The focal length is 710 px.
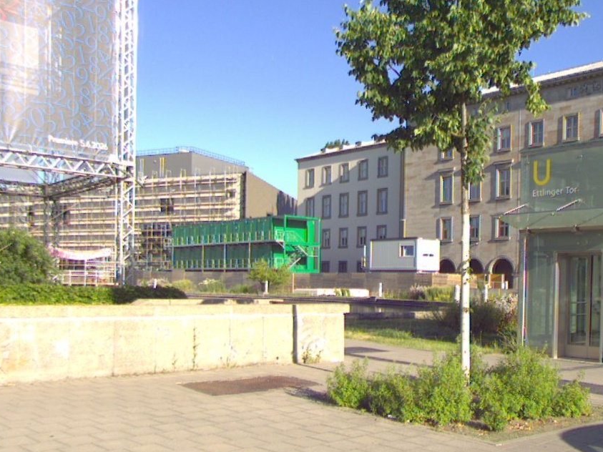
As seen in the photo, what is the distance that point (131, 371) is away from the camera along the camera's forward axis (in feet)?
31.6

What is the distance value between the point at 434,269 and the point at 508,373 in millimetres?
56869

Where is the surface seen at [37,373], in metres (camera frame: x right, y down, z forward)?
(-3.26, 1.77, 8.87)

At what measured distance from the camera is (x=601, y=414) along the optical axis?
7648mm

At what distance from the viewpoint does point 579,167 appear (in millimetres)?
14180

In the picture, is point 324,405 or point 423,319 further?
point 423,319

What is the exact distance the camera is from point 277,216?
254ft

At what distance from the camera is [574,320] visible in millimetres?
14787

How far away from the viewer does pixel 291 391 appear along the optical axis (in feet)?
27.9

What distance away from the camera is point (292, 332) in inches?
448

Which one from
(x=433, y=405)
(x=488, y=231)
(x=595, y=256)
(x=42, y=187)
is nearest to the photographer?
(x=433, y=405)

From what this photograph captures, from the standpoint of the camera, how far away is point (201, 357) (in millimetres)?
10318

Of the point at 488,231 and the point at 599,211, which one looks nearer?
the point at 599,211

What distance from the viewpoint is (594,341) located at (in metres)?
14.2

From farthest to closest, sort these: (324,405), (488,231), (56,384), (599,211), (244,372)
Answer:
(488,231) → (599,211) → (244,372) → (56,384) → (324,405)

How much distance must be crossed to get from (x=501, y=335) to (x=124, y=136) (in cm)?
1060

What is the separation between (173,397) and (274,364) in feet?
9.77

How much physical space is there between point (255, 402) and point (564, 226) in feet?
29.5

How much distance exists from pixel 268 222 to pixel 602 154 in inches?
2531

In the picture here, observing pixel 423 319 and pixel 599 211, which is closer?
pixel 599 211

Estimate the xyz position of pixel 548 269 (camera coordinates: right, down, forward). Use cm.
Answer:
(518, 88, 1458)

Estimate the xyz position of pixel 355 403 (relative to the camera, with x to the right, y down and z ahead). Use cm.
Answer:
(61, 191, 778)

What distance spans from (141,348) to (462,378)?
454 cm
